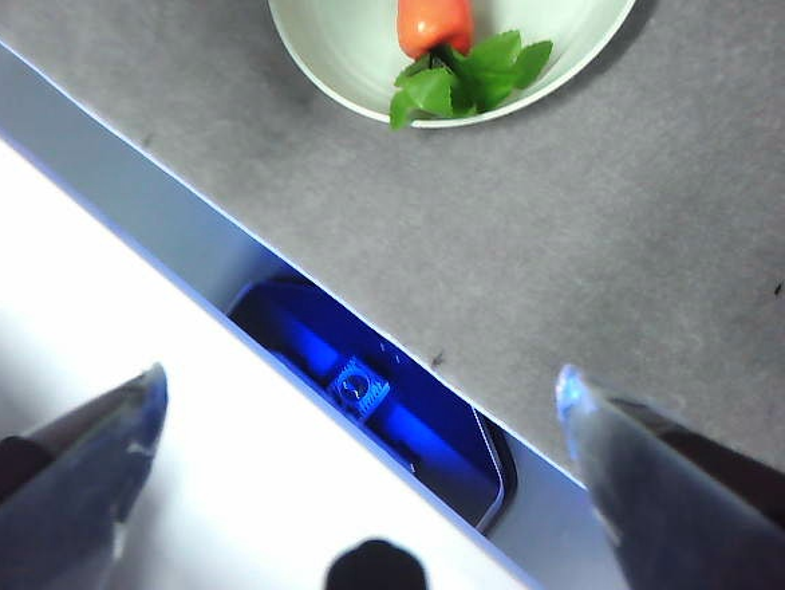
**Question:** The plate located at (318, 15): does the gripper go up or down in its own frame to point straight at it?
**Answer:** up

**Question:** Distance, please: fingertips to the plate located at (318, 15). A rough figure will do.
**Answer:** approx. 0.28 meters

